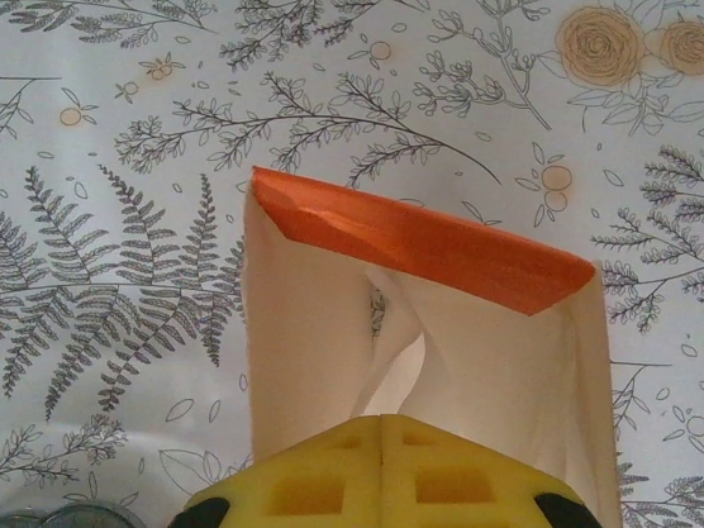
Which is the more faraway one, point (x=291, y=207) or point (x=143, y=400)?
point (x=143, y=400)
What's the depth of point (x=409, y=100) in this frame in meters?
0.211 m
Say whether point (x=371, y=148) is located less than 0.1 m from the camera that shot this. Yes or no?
no
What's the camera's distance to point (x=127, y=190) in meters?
0.208 m
